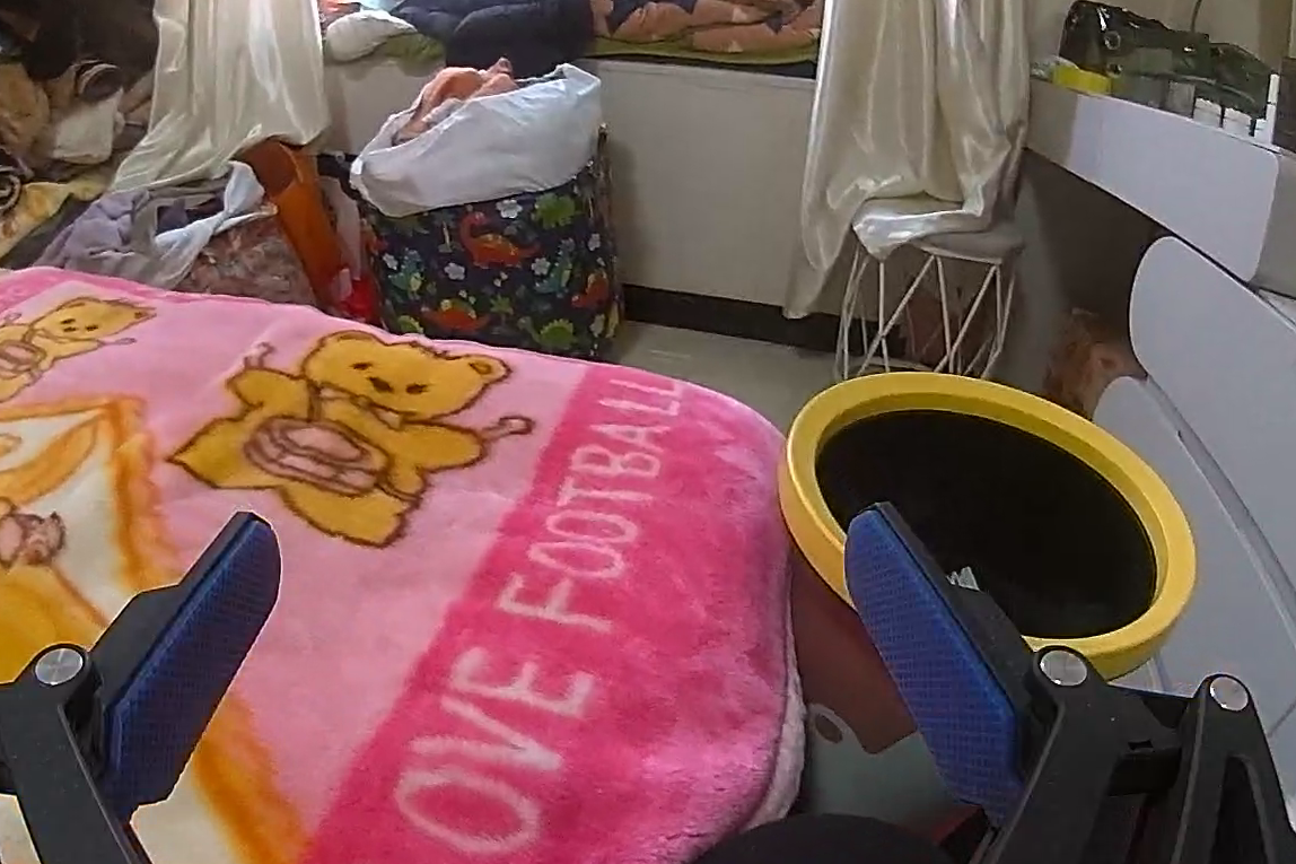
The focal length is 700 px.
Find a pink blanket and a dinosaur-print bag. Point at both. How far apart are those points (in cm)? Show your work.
Pink blanket: at (507, 697), depth ≈ 25.0 cm
Dinosaur-print bag: at (519, 269), depth ≈ 129.8 cm
Gap across the image ≈ 26.5 cm
Depth gap = 129.8 - 25.0 = 104.8 cm
Distance = sqrt(gap across the image^2 + depth gap^2) = sqrt(26.5^2 + 104.8^2) = 108.1 cm
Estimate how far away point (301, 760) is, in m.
0.21
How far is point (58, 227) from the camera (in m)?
1.35
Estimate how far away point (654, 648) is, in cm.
28.3
